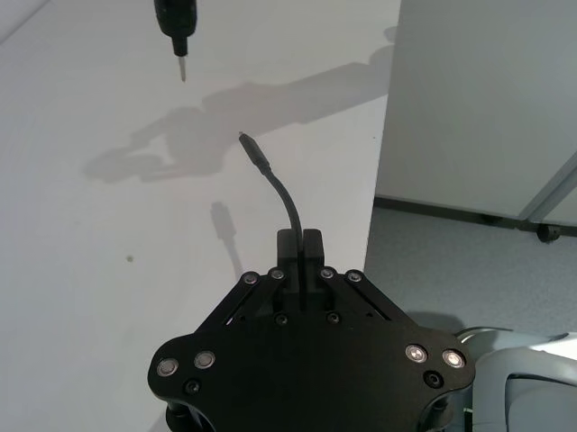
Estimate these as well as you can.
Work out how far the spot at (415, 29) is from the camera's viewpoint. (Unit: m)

0.87 meters

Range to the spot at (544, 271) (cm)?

131 centimeters

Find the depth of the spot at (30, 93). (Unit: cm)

43 centimeters

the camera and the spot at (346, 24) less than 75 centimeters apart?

Yes

